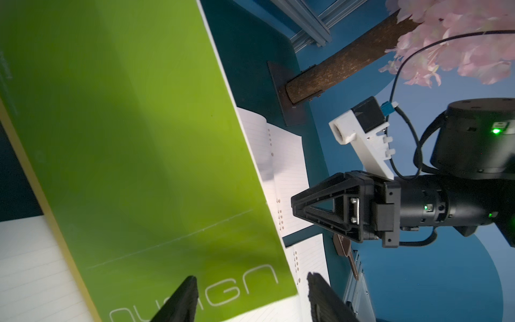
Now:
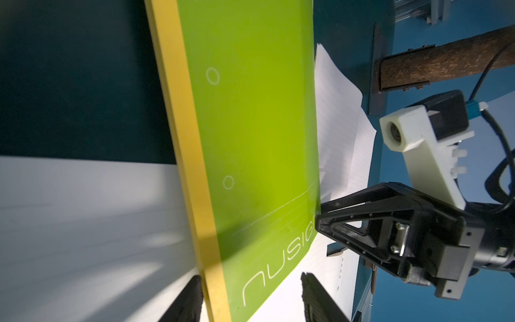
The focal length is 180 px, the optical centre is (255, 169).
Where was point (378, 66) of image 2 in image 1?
[283, 89]
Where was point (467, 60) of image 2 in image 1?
[336, 70]
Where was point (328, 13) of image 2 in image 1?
hidden
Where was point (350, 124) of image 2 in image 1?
[262, 140]
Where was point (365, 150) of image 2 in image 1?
[293, 155]
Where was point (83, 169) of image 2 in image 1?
out of view
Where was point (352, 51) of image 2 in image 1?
[246, 88]
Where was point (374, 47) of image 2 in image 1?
[273, 77]
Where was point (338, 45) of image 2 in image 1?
hidden
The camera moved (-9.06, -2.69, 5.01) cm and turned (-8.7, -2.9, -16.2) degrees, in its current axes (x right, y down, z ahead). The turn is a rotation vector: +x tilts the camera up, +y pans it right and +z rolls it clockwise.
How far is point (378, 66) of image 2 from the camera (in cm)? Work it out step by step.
Match in image 1: (283, 89)
Lens distortion: small, but non-square pixels can throw off triangulation
Depth ≈ 34.8 cm
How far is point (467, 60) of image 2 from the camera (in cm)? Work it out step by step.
Match in image 1: (336, 70)
Lens distortion: small, but non-square pixels can throw off triangulation
Depth ≈ 28.0 cm
